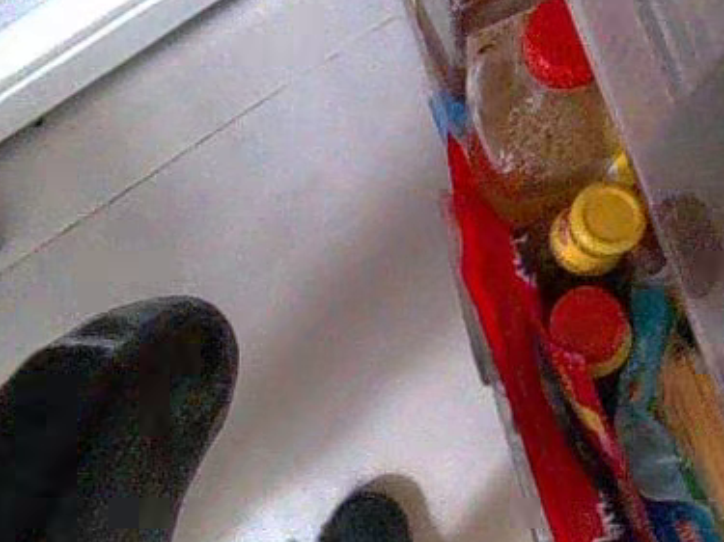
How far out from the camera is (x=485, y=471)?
2.049 ft

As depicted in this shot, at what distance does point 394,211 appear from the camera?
0.661 m

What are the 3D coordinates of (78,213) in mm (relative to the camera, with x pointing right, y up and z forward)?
(-242, 50, 702)

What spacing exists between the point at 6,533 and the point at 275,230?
619mm

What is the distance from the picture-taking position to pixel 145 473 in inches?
3.20

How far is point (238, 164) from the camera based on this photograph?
0.690 meters

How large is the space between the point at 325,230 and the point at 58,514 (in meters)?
0.607

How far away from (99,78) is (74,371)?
0.687m

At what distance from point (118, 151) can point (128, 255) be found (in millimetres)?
93

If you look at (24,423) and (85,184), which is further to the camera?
(85,184)

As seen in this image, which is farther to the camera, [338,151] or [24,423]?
[338,151]

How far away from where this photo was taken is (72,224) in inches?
27.59

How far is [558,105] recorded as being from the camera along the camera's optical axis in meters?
0.306

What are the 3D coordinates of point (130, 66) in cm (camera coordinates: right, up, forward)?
(-20.0, 17.9, 70.7)

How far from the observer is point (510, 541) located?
615 mm

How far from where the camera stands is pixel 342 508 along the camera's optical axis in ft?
2.105

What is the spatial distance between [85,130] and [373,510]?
0.408 metres

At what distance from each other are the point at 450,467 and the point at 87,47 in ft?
1.441

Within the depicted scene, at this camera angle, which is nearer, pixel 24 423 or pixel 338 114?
pixel 24 423

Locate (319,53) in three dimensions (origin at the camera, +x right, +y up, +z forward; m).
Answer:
(-0.036, 0.192, 0.694)

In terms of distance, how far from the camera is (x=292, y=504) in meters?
0.652
